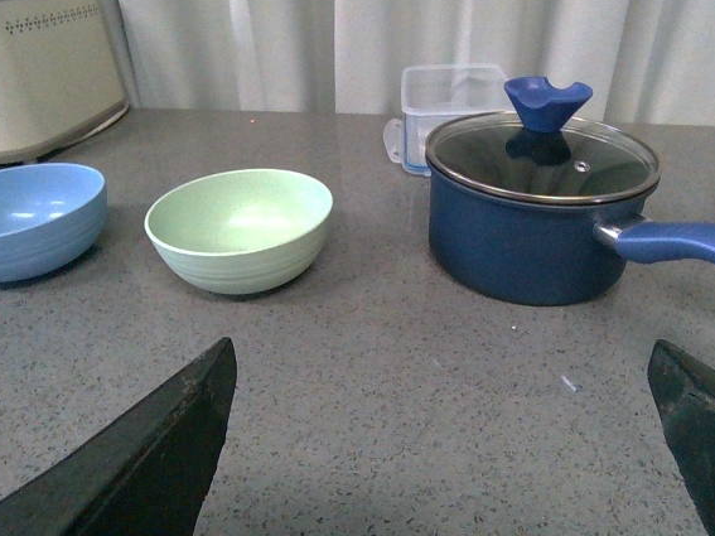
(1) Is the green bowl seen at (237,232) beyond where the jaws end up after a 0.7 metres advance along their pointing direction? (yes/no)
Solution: no
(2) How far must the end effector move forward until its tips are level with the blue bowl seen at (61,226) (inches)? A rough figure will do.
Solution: 9
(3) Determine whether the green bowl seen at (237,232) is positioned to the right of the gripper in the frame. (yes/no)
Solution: no
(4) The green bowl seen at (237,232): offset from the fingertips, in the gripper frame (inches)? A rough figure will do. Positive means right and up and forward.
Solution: -5, -5, 12
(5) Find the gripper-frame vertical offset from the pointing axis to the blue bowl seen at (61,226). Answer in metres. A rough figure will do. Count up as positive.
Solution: -0.10
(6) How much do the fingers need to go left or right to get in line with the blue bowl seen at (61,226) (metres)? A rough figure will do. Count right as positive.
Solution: -0.25
